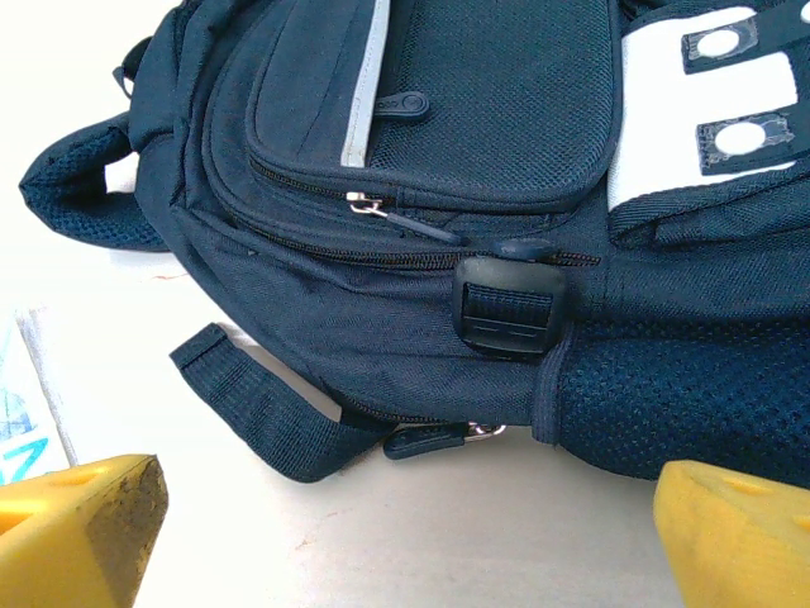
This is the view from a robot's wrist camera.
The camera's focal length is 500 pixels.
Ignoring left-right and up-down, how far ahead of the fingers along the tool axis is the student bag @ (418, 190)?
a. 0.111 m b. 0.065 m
a. 0.111 m

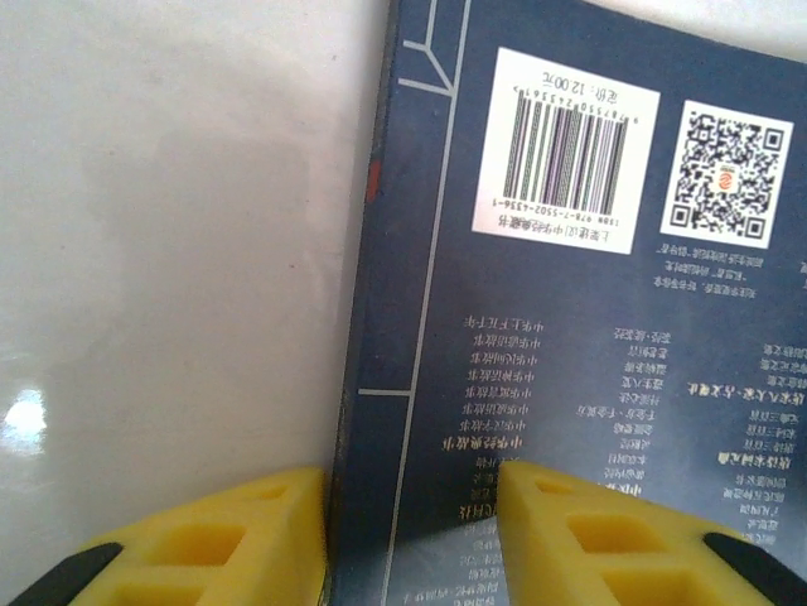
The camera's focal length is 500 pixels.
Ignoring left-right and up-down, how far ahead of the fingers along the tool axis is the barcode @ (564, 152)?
0.018 m.

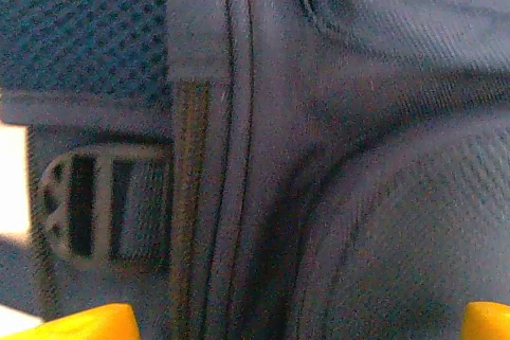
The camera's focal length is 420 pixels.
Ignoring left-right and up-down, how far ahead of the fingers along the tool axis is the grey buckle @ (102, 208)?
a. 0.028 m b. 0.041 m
a. 0.028 m

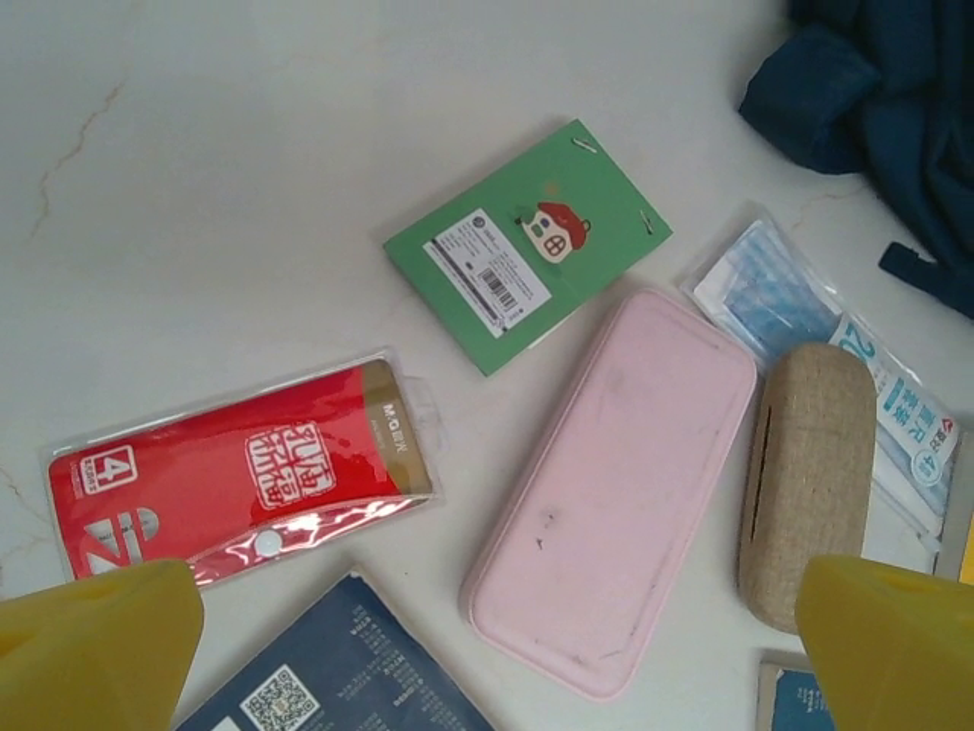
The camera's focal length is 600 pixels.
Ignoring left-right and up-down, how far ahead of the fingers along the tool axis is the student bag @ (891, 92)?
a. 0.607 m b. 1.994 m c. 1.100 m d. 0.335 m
d. 0.335 m

